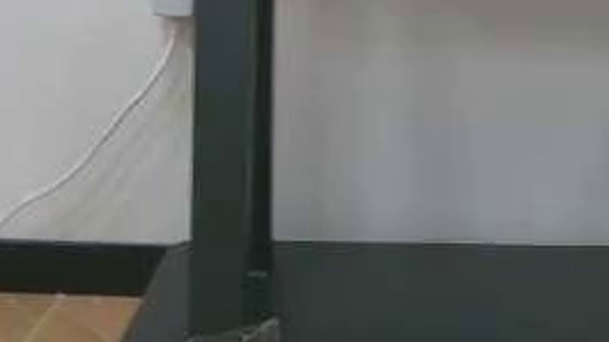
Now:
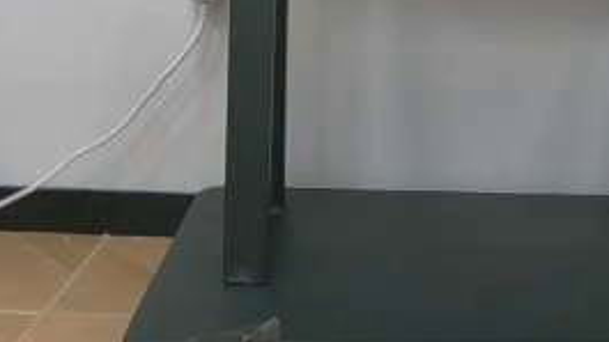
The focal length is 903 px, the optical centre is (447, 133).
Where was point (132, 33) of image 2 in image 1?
[89, 56]
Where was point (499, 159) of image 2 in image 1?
[529, 204]
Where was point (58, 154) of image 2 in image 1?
[6, 200]
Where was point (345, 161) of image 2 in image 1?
[346, 207]
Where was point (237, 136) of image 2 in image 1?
[205, 198]
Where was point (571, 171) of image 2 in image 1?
out of view
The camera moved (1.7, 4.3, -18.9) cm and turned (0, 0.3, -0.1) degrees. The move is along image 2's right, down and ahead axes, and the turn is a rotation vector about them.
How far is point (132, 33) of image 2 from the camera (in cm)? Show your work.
In image 1: (89, 56)
Lens distortion: small
Without the rotation = (89, 56) rotated by (0, -0.3, 0.1) degrees = (84, 55)
Disparity in x = 84 − 132 = -48 px
Pixels from centre = 84 − 447 = -363 px
Depth = (focal length × move right − pixels from centre × move ahead) ÷ disparity = (903 × 1.7 − (-363) × (-18.9)) ÷ (-48) = (1535.1 − 6860.7) ÷ (-48) = -5325.6 ÷ (-48) = 111.0 cm
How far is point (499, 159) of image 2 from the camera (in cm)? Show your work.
In image 1: (529, 204)
Lens distortion: small
Without the rotation = (529, 204) rotated by (0, -0.3, 0.1) degrees = (524, 204)
Disparity in y = 204 − 159 = 45 px
Pixels from centre = 204 − 133 = 71 px
Depth = (focal length × move down − pixels from centre × move ahead) ÷ disparity = (903 × 4.3 − 71 × (-18.9)) ÷ 45 = (3882.9 − (-1341.9)) ÷ 45 = 5224.8 ÷ 45 = 116.1 cm
